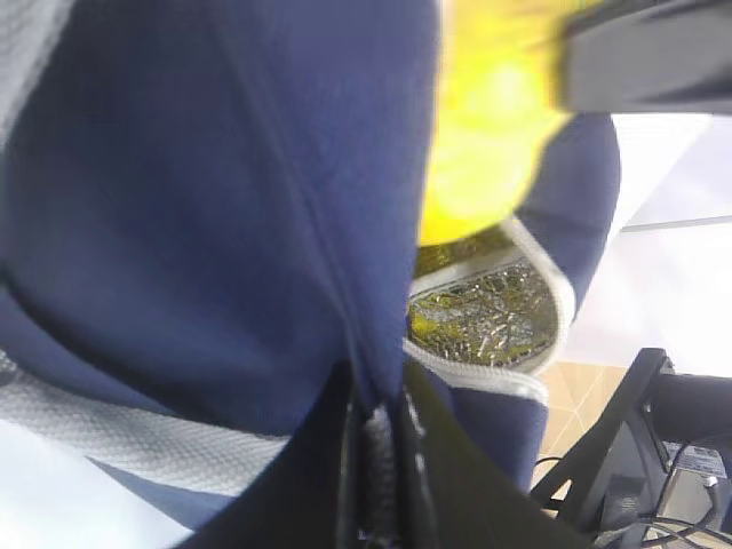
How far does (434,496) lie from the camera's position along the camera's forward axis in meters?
0.071

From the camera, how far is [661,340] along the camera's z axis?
1.067 m

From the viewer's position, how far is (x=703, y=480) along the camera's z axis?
581mm

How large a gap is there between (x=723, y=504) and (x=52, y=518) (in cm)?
63.2

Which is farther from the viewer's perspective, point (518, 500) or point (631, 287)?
point (631, 287)

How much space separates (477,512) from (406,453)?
2.2 cm

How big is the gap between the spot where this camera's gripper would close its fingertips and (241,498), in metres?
0.052

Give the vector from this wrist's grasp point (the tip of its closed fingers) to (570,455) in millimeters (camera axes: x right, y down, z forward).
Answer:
(203, 170, 451)

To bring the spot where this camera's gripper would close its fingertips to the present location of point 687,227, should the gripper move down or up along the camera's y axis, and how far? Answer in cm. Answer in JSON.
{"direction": "up", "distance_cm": 7.6}

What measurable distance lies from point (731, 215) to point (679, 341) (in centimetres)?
31.0

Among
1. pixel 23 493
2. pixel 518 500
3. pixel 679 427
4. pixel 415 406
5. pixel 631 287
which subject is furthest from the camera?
pixel 631 287

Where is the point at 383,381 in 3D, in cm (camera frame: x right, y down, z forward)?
(0.3, 2.3, 10.4)

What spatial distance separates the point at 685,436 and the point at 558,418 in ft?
3.364

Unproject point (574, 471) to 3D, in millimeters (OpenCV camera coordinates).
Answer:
(207, 215, 564)

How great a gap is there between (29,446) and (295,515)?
22.8cm

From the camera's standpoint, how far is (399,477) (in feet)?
0.317

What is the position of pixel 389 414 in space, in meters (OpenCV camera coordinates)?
(0.004, 0.029, 0.102)

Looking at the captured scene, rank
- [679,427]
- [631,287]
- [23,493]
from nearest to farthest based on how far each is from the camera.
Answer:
[23,493]
[679,427]
[631,287]

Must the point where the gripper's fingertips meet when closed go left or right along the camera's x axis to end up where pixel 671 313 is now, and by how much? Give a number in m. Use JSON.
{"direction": "right", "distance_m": 0.543}

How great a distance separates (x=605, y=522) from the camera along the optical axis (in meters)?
0.561

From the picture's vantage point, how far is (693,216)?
86.3 centimetres

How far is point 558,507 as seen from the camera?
0.571 meters

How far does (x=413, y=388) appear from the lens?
0.103m

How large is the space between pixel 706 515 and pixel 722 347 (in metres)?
0.483

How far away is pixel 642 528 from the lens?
582 mm

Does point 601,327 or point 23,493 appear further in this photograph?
point 601,327
